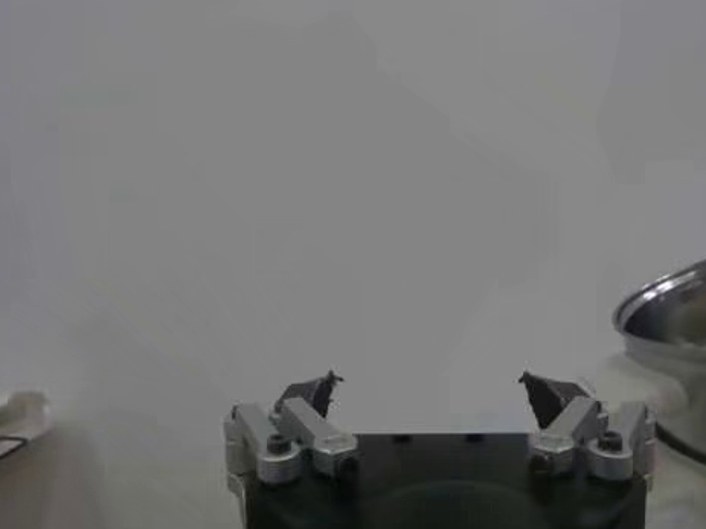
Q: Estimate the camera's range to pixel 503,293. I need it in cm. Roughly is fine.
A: 64
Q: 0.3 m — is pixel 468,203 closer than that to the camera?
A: no
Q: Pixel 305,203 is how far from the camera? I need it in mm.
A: 637
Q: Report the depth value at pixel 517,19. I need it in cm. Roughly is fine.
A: 61
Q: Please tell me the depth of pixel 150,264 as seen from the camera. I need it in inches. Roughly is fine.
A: 26
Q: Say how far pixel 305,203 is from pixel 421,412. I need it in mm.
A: 310
